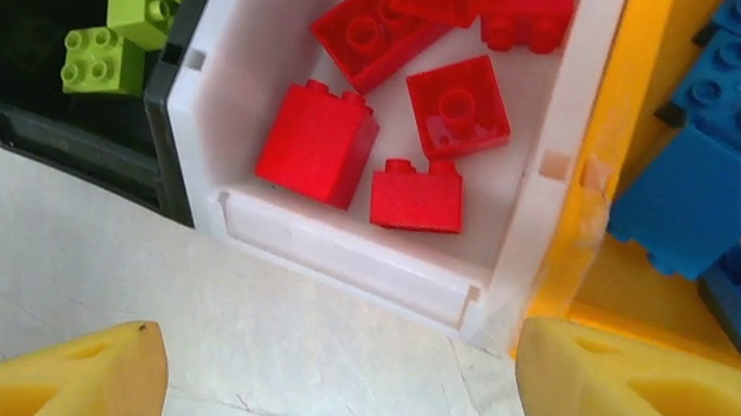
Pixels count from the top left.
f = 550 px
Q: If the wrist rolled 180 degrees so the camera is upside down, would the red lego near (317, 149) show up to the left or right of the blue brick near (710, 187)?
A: right
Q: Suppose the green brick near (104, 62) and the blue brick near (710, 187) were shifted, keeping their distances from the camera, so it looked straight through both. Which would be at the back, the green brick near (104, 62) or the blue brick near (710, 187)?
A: the green brick
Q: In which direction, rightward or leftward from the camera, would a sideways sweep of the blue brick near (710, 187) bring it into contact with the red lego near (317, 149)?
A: leftward
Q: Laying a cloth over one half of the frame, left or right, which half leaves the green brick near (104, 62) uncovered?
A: right
